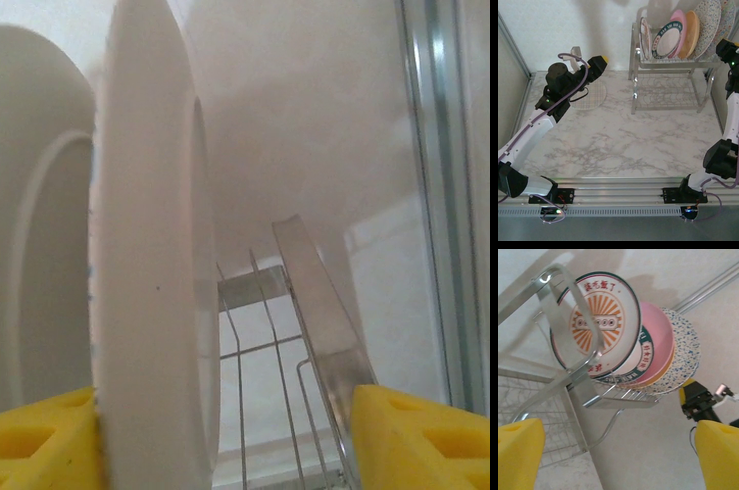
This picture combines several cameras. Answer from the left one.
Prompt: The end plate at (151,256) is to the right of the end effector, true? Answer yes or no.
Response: No

